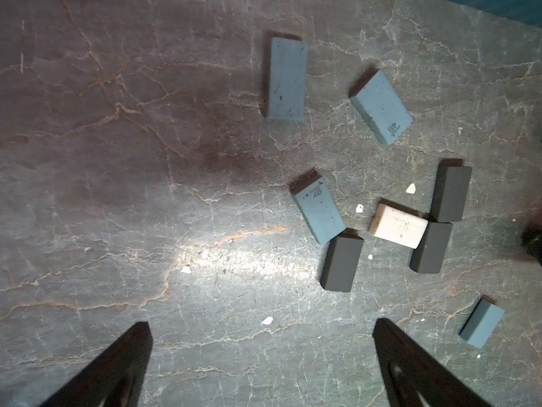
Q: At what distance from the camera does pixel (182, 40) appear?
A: Looks like 14 centimeters.
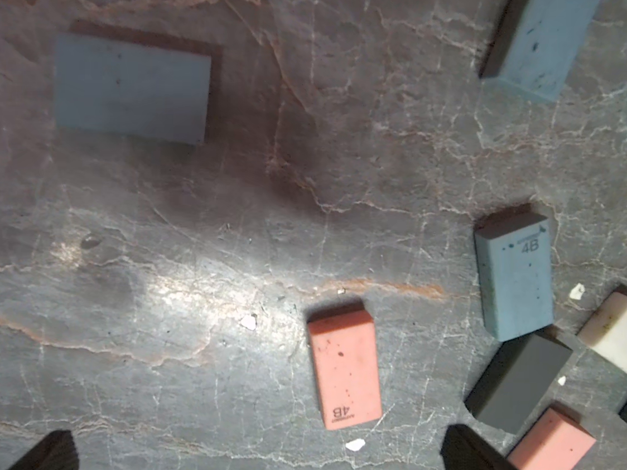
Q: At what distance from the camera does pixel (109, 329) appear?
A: Looks like 13 centimeters.
